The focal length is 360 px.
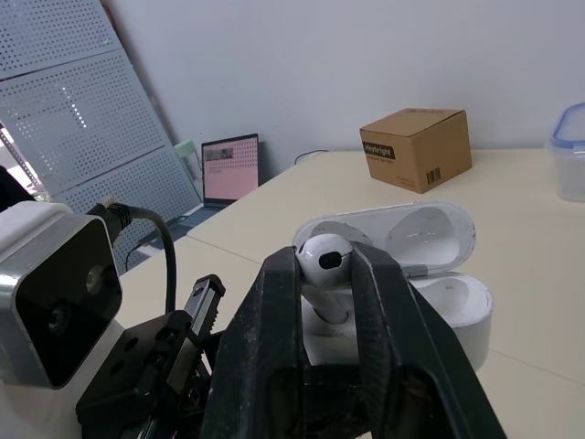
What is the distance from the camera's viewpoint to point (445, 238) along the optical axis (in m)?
0.11

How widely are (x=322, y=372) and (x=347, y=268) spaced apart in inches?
1.22

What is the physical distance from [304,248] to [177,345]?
0.217ft

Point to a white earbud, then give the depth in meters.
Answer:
(326, 259), 0.091 meters

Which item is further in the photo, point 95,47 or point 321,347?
point 95,47

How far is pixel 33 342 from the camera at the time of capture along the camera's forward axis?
87 millimetres

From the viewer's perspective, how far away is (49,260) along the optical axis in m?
0.09

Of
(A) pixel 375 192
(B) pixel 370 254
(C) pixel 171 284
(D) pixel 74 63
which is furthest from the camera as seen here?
(D) pixel 74 63

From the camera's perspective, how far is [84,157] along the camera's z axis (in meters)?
1.03

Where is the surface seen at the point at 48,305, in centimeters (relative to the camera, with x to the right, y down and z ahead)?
(-6.4, 2.2, 9.2)

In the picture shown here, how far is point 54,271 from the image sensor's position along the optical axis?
94mm

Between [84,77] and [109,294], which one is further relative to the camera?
[84,77]

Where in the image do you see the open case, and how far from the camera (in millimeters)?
[452, 307], 95 millimeters

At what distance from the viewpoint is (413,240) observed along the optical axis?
0.359 ft

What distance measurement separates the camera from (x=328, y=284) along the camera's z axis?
9.2 centimetres

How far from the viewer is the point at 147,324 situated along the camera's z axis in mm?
133

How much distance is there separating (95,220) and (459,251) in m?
0.11

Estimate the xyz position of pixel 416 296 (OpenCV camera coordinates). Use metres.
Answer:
(0.024, 0.015, 0.071)

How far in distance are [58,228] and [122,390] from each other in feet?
0.17
